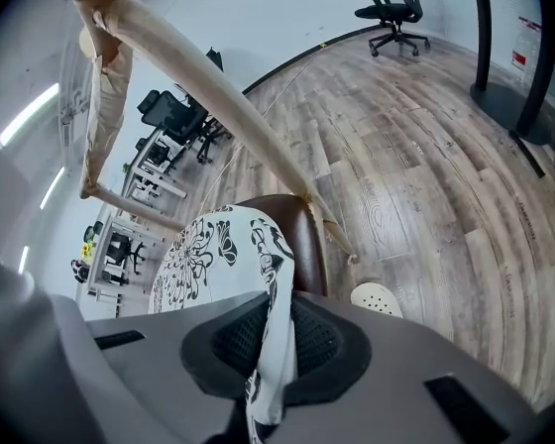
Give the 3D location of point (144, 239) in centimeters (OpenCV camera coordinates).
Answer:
(-244.1, 33.6, 222.4)

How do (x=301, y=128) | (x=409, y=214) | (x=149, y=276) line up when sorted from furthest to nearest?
(x=149, y=276) > (x=301, y=128) > (x=409, y=214)

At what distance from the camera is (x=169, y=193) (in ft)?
7.949

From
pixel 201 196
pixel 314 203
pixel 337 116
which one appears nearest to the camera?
pixel 314 203

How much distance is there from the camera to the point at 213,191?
129.0 cm

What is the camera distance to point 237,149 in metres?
1.352

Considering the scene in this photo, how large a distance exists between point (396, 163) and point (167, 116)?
7.820ft

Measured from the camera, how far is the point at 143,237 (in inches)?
87.09

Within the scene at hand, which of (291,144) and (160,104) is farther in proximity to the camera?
(160,104)

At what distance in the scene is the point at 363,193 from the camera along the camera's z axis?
21.48 inches

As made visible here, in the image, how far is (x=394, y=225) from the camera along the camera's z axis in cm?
44.3

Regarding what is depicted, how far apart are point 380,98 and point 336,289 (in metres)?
1.079

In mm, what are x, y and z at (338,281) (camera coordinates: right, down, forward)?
(214, 213, 489)

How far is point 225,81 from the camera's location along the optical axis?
0.240 ft

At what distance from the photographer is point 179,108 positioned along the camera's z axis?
1.455m

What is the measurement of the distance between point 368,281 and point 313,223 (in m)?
0.428

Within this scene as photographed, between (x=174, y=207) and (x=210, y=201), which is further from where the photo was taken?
(x=174, y=207)

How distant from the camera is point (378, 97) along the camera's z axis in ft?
2.121

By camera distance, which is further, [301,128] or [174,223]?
[301,128]

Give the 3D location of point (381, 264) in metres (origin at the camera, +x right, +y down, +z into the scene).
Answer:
(0.342, 0.142, 0.431)

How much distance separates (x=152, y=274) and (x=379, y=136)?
2.672 metres

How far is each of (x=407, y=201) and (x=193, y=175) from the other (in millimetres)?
2241

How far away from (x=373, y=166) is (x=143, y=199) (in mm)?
5013
